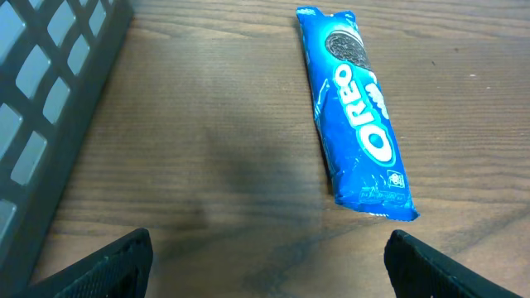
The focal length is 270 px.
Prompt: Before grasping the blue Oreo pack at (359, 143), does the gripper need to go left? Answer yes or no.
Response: no

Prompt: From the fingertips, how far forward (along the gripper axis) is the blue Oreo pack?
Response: approx. 0.094 m

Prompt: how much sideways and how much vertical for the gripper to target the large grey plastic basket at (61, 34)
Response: left 0.112 m, then up 0.065 m

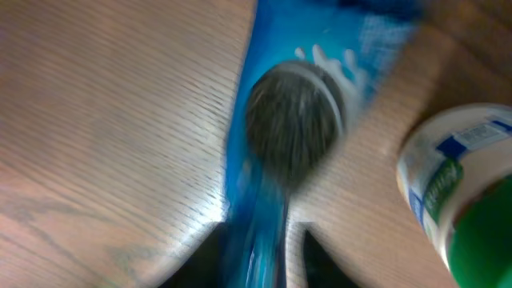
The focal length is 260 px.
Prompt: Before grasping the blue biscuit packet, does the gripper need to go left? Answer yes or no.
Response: no

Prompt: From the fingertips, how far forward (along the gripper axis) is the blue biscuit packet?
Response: approx. 0.056 m

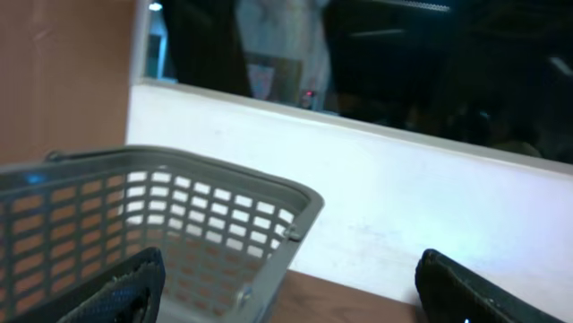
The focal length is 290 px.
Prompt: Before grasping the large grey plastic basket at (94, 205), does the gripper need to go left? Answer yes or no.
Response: yes

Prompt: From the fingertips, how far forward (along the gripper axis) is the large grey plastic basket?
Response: approx. 0.248 m

